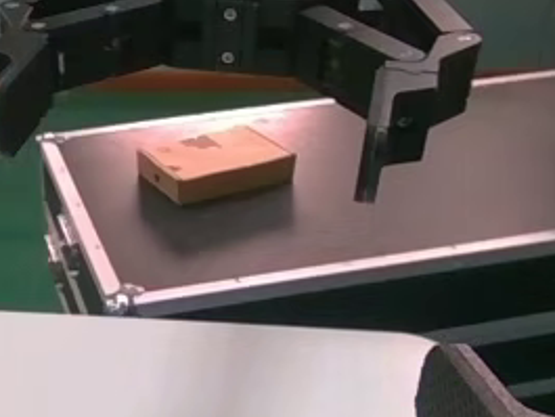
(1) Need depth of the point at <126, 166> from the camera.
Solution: 179.1 centimetres
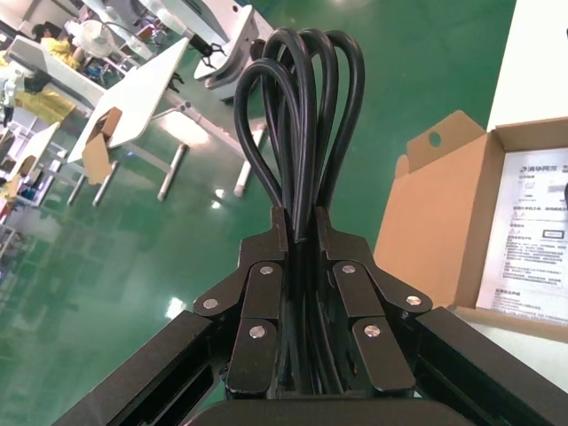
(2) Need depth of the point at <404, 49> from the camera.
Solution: 206.7 centimetres
